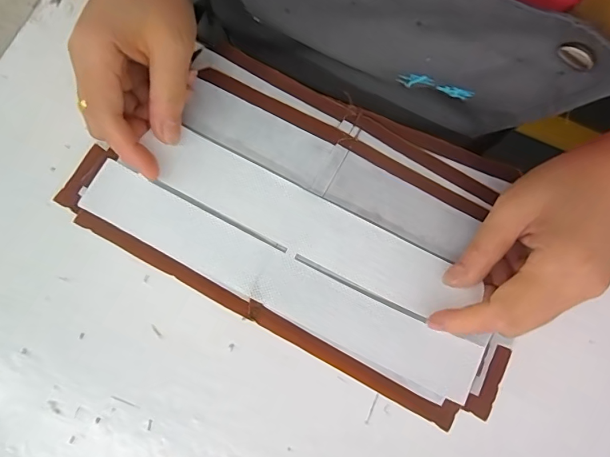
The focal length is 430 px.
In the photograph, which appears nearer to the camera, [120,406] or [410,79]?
[410,79]

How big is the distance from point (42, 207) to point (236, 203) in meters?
0.119

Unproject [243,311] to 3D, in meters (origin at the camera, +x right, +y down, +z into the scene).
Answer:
(-0.034, 0.046, 0.243)

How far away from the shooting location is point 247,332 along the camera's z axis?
0.823 feet

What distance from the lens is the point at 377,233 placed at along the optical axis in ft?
0.833

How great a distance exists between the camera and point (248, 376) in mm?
246

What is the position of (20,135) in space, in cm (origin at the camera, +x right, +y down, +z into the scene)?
(-17.8, -5.8, 27.7)

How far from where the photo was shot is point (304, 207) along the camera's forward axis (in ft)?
0.837

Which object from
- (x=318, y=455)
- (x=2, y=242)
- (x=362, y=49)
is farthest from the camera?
(x=2, y=242)

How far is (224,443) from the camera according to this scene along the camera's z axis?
9.37 inches

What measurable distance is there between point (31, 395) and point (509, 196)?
28.3 centimetres

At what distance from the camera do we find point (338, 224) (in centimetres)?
25.5

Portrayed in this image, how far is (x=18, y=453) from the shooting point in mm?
237

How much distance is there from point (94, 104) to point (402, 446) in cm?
24.5

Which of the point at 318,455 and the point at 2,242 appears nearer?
the point at 318,455

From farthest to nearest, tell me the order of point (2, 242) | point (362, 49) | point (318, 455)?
1. point (2, 242)
2. point (318, 455)
3. point (362, 49)

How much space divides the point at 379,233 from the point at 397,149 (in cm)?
5.6

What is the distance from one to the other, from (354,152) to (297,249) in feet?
0.228

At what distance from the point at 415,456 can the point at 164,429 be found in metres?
0.139

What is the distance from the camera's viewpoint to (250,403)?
0.797 feet

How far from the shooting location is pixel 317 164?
263mm

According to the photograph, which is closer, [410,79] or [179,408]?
[410,79]

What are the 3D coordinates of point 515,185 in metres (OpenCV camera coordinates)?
(0.115, -0.024, 0.233)
